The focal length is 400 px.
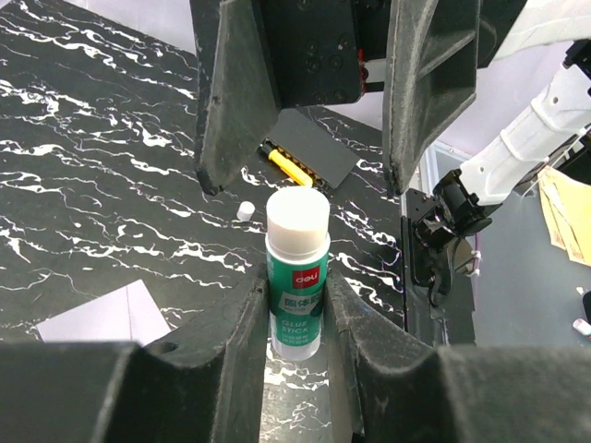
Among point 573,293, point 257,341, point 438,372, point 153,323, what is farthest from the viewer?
point 573,293

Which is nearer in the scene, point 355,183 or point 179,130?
point 179,130

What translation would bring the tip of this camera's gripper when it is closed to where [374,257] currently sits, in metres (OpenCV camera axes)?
(0.122, 0.036, 0.467)

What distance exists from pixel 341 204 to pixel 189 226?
0.821 ft

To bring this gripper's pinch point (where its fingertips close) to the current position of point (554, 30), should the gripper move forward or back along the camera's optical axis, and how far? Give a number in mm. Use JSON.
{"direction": "forward", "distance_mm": 149}

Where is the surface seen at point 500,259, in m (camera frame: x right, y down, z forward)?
(0.378, 0.071, 0.723)

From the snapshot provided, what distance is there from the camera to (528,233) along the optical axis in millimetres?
806

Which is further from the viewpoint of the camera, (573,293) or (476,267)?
(573,293)

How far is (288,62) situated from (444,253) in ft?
1.80

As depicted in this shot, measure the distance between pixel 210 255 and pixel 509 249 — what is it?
0.57m

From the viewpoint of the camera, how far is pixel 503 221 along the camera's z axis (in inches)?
31.30

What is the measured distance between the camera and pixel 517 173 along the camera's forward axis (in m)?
0.51

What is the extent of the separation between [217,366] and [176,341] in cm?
2.0

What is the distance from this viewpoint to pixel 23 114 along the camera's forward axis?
0.53 metres

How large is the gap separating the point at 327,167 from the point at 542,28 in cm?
39.0

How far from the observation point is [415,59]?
0.365 ft

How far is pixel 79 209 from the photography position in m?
0.48

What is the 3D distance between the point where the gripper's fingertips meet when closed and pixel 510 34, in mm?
250

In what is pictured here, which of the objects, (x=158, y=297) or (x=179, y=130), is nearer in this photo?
(x=158, y=297)

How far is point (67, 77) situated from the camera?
0.59 meters

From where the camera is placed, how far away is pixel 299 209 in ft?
0.37

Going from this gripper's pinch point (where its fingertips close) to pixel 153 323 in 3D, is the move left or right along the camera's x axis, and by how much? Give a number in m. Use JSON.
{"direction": "left", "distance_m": 0.156}

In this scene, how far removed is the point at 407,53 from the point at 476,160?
0.48m

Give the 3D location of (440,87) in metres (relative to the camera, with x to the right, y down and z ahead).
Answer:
(0.056, -0.052, 0.152)

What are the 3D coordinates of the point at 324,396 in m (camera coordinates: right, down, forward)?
(0.034, 0.205, 0.464)

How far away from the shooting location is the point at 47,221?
1.516 ft

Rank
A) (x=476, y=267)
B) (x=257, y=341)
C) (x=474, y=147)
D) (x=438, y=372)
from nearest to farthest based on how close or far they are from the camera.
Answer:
(x=438, y=372) < (x=257, y=341) < (x=476, y=267) < (x=474, y=147)
